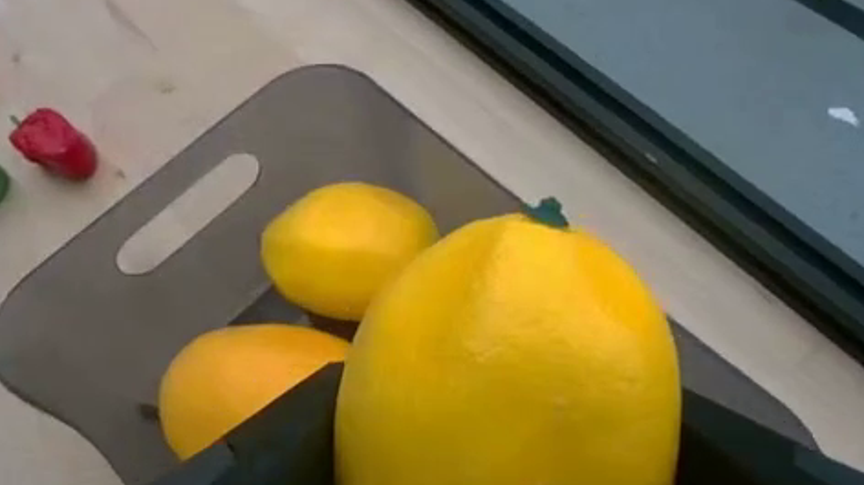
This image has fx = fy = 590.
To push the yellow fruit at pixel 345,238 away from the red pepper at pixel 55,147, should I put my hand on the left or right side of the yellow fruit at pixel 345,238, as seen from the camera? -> Left
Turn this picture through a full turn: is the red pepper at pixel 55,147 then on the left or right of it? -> Left
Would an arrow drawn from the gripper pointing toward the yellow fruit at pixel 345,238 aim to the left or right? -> Left
